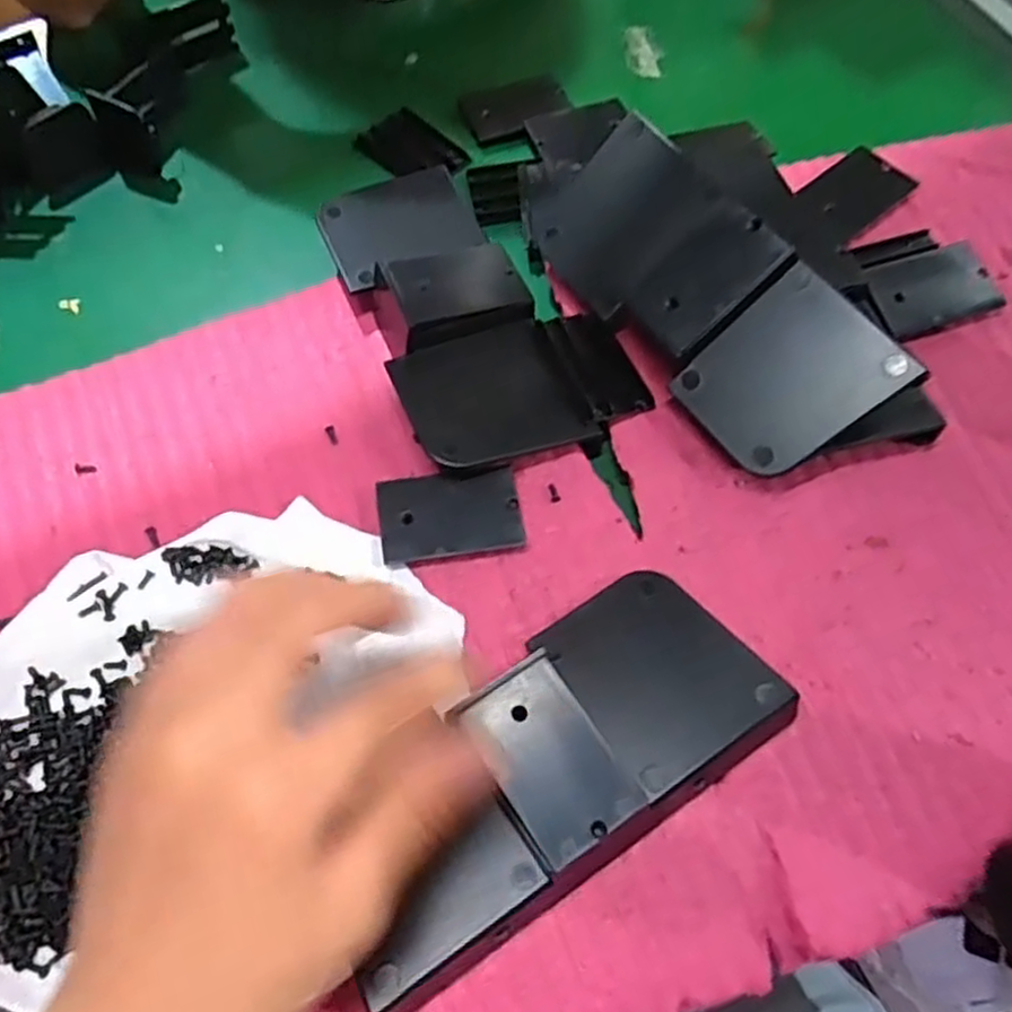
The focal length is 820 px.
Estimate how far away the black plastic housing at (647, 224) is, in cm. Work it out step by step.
Edges: (574, 174), (737, 314)
Actual size ≈ 9.1 cm
Size in pixels = √((737 - 574)² + (314 - 174)²) = 215 px
Depth = focal length · actual size / size in pixels = 820 · 9.1 / 215 = 34.7 cm
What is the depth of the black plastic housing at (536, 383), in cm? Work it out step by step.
Edges: (408, 419), (630, 361)
Actual size ≈ 9.6 cm
Size in pixels = √((630 - 408)² + (419 - 361)²) = 229 px
Depth = focal length · actual size / size in pixels = 820 · 9.6 / 229 = 34.4 cm
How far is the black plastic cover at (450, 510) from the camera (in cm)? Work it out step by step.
Edges: (379, 526), (519, 507)
Actual size ≈ 5.6 cm
Size in pixels = √((519 - 379)² + (526 - 507)²) = 141 px
Depth = focal length · actual size / size in pixels = 820 · 5.6 / 141 = 32.6 cm
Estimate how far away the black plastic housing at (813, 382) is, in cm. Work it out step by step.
Edges: (723, 449), (866, 316)
Actual size ≈ 7.6 cm
Size in pixels = √((866 - 723)² + (449 - 316)²) = 195 px
Depth = focal length · actual size / size in pixels = 820 · 7.6 / 195 = 32.0 cm
